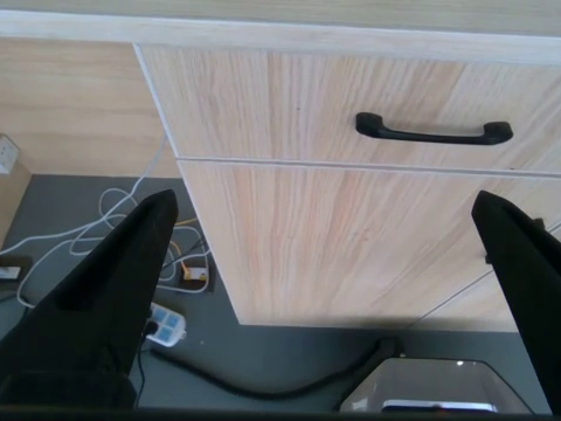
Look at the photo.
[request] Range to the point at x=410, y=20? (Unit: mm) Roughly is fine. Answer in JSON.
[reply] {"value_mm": 235}
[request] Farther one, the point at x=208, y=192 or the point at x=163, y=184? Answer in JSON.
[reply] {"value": "point at x=163, y=184"}
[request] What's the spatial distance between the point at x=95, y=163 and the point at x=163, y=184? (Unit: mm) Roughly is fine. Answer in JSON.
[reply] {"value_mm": 183}
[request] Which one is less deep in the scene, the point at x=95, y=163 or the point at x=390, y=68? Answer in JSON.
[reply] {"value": "point at x=390, y=68"}
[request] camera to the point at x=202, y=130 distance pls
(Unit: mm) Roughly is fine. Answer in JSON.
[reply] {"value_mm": 322}
